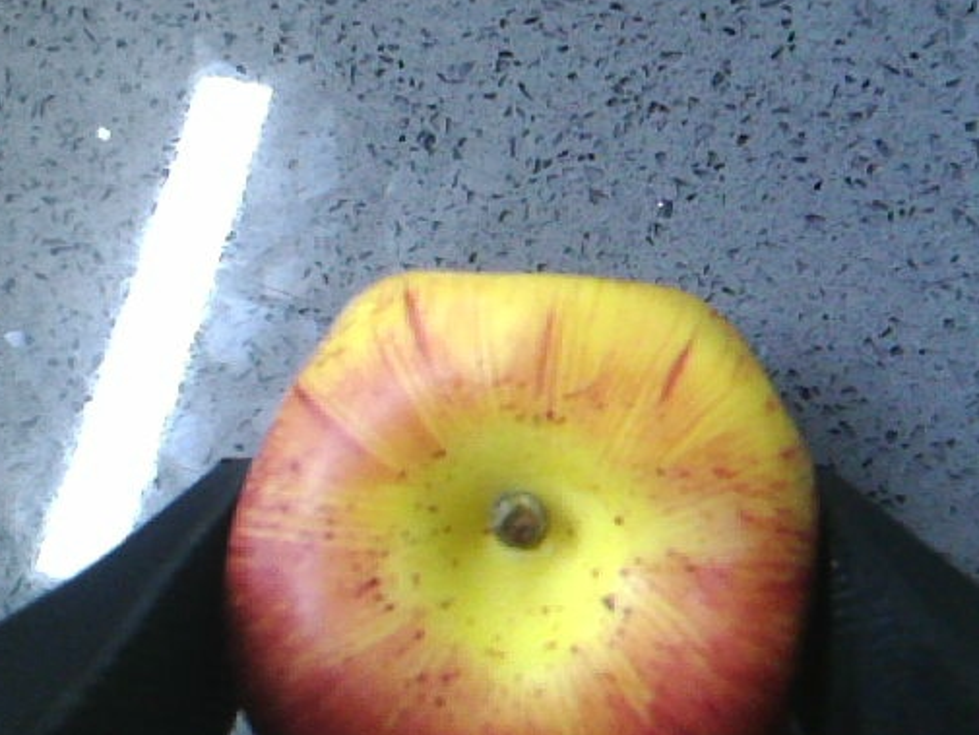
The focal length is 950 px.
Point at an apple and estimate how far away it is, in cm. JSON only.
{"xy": [524, 532], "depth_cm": 10.1}
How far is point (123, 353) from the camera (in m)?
0.172
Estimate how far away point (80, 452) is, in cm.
16.9
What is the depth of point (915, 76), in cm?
17.2
